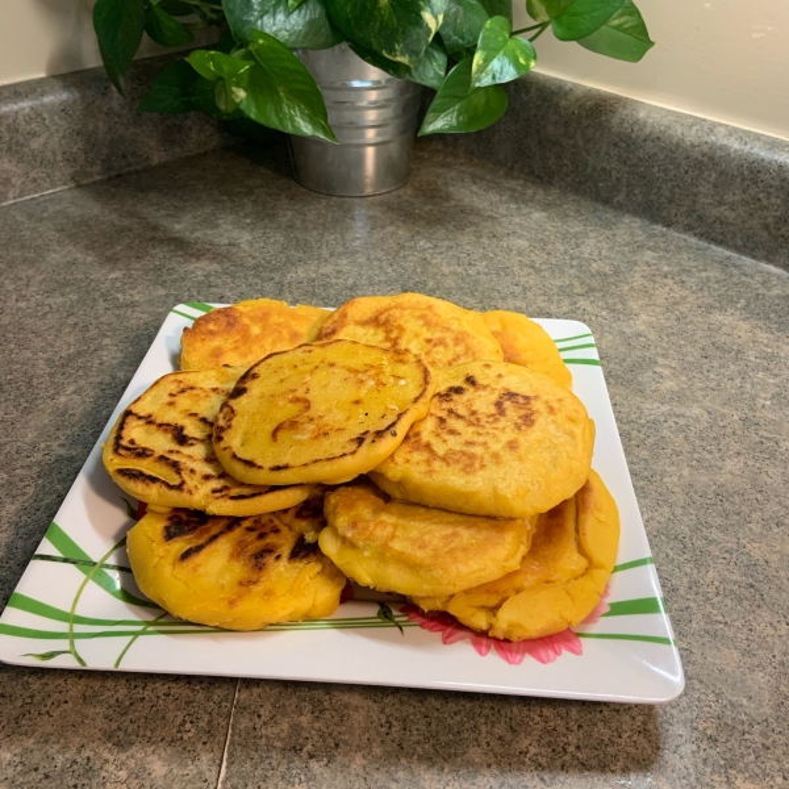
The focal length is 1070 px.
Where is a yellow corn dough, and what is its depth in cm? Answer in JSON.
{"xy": [320, 413], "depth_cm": 45.5}
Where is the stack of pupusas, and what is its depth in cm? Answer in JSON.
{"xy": [368, 467], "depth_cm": 43.3}
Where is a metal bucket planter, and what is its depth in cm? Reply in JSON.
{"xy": [358, 126], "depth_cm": 72.5}
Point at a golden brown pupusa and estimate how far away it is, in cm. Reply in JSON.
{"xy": [493, 443], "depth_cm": 45.0}
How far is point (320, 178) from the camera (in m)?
0.783
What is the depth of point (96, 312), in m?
0.649
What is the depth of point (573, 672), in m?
0.411
